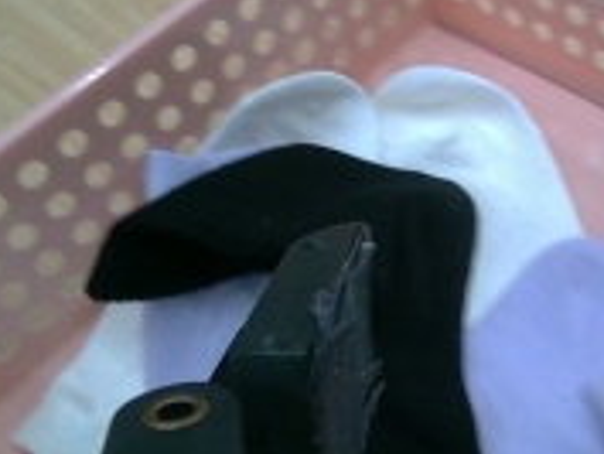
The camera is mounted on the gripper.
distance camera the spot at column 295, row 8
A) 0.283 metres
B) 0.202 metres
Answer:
A)
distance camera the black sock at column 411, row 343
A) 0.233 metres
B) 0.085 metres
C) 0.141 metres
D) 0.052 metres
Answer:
A)
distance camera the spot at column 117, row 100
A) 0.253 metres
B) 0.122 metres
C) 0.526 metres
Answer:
A)
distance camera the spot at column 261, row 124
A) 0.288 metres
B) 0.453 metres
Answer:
A)
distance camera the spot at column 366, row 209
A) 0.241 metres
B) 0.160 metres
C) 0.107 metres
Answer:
A)
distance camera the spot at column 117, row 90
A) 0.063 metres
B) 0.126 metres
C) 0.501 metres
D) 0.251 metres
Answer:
D)
